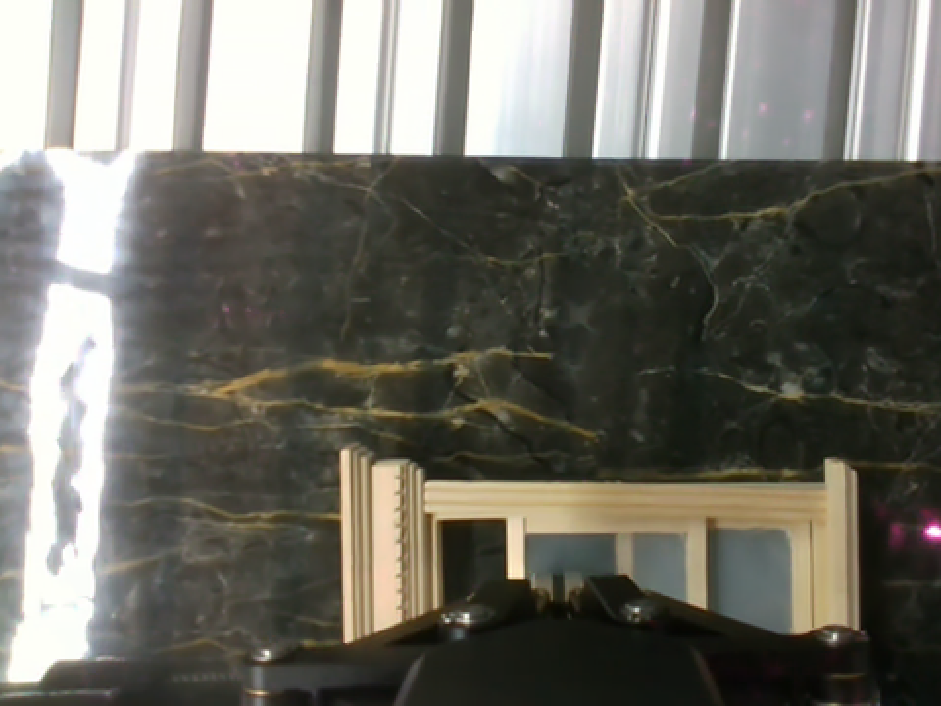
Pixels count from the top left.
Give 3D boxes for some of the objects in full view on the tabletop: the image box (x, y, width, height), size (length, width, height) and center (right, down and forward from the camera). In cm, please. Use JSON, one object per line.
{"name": "wooden frame", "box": [341, 447, 518, 194], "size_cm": [14.6, 5.3, 2.5], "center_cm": [3.9, 5.5, 25.9]}

